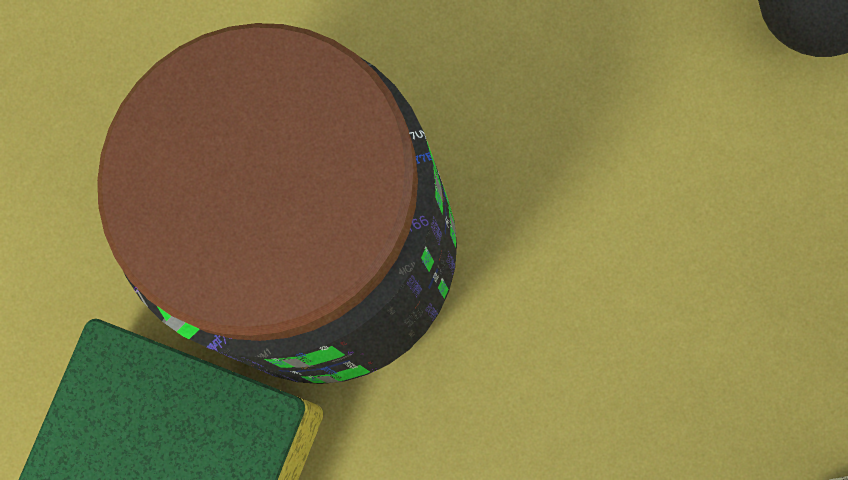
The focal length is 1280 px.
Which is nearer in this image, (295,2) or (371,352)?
(371,352)

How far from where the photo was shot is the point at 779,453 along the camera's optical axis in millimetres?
402

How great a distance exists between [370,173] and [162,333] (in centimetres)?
13.9

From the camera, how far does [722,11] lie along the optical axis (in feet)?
1.42

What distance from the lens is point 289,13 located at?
448mm

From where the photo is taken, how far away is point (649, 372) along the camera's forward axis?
41.1cm

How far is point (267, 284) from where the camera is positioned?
320mm

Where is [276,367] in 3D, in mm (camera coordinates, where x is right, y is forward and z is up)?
(-42, 365, -36)

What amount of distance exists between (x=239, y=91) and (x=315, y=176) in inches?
1.21

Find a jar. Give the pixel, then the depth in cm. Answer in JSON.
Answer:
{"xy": [278, 204], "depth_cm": 32.4}

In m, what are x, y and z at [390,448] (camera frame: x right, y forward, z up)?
(-0.011, 0.415, -0.068)

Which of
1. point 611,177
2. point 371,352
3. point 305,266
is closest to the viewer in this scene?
point 305,266

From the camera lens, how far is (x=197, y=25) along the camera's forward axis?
45.1 cm

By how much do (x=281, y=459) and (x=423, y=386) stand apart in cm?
5.9

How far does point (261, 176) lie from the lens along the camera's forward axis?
326 millimetres

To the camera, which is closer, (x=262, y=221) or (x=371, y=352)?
(x=262, y=221)

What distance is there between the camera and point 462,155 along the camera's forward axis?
1.416ft

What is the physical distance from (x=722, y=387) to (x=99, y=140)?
0.23 meters
